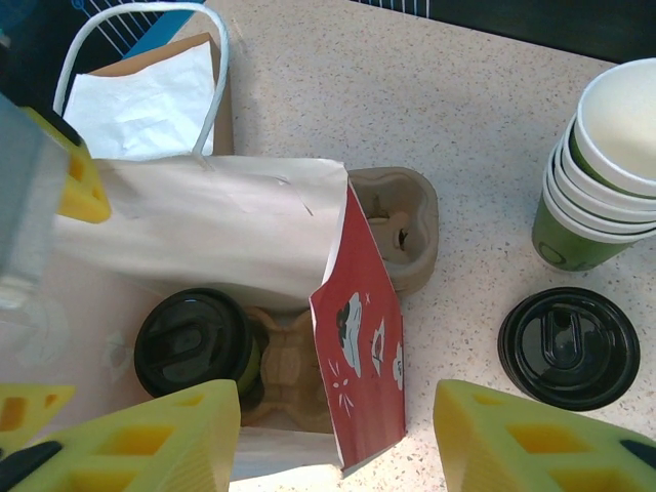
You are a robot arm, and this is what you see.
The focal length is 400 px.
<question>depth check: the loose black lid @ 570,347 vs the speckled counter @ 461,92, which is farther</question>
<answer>speckled counter</answer>
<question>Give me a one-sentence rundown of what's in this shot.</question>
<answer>Yellow gripper fingers hover over a speckled counter with an open red and white paper bag holding a black-lidded cup in a pulp carrier, plus a stack of paper cups and black lids to the right.</answer>
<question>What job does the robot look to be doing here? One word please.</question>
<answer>Packing</answer>
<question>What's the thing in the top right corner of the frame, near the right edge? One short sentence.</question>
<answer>It's a stack of green and white paper cups.</answer>
